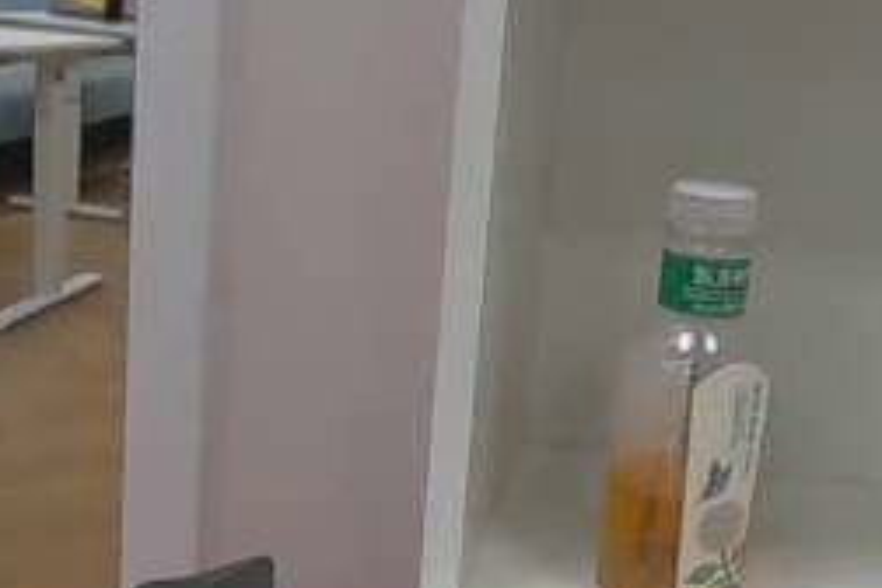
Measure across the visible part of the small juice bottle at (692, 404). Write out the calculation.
Real size ≈ 6.9 cm
Endpoints: (616, 395), (766, 413)
Apparent size = √((766 - 616)² + (413 - 395)²) = 151 px
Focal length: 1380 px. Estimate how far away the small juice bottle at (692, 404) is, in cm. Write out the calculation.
Depth = focal length × real size / apparent size = 1380 × 6.9 / 151 = 63.1 cm
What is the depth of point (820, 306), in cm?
83.1
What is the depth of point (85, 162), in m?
5.767
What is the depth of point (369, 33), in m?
0.844
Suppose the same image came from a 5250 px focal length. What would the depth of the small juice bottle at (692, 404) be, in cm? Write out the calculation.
Depth = focal length × real size / apparent size = 5250 × 6.9 / 151 = 239.9 cm
